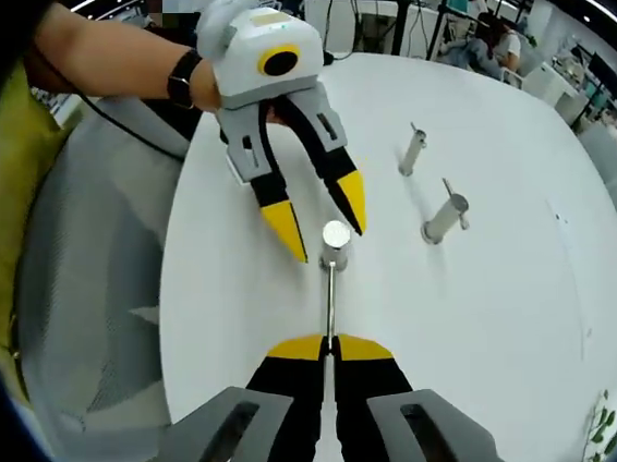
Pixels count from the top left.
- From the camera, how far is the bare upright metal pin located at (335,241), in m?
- 0.156 m
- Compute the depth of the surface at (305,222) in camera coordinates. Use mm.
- 235 mm
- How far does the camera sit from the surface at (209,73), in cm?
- 14.7 cm
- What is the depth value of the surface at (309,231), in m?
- 0.230 m
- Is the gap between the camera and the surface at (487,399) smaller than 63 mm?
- no
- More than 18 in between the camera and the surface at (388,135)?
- no
